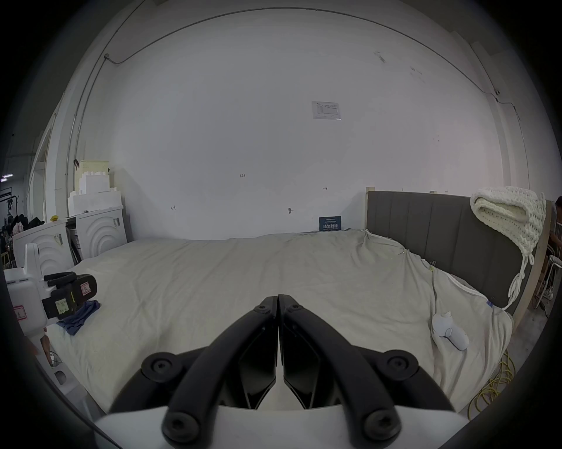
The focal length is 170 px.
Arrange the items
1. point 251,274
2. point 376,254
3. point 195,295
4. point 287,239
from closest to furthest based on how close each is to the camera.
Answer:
1. point 195,295
2. point 251,274
3. point 376,254
4. point 287,239

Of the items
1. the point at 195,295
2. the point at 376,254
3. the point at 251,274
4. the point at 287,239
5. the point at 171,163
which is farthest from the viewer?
the point at 171,163

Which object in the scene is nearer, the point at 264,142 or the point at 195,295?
the point at 195,295

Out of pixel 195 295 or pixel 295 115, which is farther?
pixel 295 115

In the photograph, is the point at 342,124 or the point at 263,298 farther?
the point at 342,124

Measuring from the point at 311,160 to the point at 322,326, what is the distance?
4.054 ft

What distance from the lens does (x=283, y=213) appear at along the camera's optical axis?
1238 millimetres

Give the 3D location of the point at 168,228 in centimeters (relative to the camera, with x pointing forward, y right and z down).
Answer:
(125.8, -99.7, 2.9)

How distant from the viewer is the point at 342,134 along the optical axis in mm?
1120

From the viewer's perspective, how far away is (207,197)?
1.214 meters

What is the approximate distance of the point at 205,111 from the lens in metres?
1.072

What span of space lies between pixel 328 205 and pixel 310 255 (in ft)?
1.882

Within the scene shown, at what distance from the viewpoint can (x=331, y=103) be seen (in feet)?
3.499

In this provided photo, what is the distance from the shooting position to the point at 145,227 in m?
1.258

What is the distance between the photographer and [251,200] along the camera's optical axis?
1.221 m

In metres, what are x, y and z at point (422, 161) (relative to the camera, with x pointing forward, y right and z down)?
(1.129, 1.345, -0.601)

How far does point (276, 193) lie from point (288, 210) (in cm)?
14.8

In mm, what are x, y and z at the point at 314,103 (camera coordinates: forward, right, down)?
(1072, 264, -955)

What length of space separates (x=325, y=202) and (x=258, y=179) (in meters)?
0.524

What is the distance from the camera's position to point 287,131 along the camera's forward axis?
1123 mm

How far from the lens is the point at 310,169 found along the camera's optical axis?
1178 mm

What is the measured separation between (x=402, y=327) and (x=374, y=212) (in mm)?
867

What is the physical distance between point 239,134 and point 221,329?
123.8 cm
